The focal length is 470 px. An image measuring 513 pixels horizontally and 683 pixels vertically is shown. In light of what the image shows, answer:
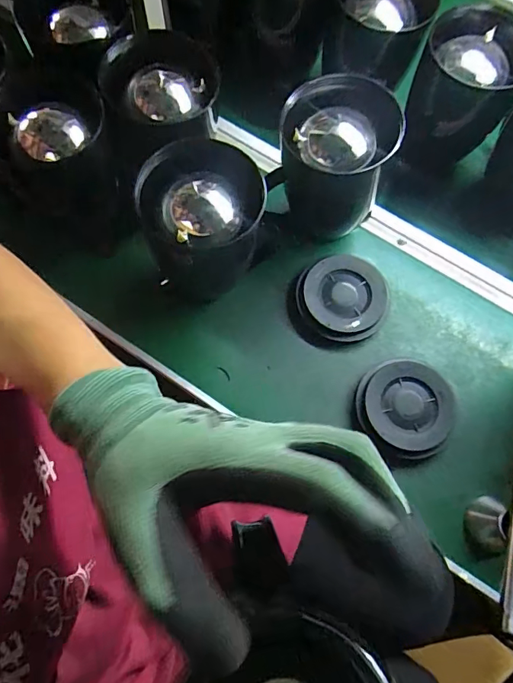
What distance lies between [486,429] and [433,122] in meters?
0.408

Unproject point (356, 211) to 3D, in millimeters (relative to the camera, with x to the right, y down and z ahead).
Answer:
(126, -163, 587)

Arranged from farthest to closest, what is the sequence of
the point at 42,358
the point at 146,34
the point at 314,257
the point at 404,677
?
the point at 314,257 > the point at 146,34 > the point at 404,677 > the point at 42,358

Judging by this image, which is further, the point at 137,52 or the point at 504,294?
the point at 504,294

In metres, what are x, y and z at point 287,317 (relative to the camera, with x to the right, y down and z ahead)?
(0.040, -0.032, 0.617)

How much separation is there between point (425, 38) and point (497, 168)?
0.195 meters

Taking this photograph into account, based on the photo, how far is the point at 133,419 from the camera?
0.223 metres

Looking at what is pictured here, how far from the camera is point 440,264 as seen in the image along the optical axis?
26.28 inches

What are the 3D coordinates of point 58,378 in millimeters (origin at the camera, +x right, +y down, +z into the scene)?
(-105, 20, 247)

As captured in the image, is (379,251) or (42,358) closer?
(42,358)

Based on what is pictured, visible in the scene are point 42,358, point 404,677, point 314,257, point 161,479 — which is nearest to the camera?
point 161,479

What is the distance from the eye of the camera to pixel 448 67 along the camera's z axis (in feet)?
1.866

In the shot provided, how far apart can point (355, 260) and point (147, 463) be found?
1.613 feet

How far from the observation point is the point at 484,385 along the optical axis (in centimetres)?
61.3

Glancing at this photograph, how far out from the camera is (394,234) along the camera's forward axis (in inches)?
26.50

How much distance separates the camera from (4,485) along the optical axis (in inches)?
10.11

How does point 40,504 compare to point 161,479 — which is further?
point 40,504

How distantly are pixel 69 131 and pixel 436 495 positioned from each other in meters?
0.605

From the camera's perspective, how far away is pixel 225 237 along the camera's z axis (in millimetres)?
500

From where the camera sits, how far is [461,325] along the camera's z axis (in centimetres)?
63.2

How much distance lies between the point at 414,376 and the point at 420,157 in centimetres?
32.0

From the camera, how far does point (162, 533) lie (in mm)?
179

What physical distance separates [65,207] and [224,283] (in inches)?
9.14
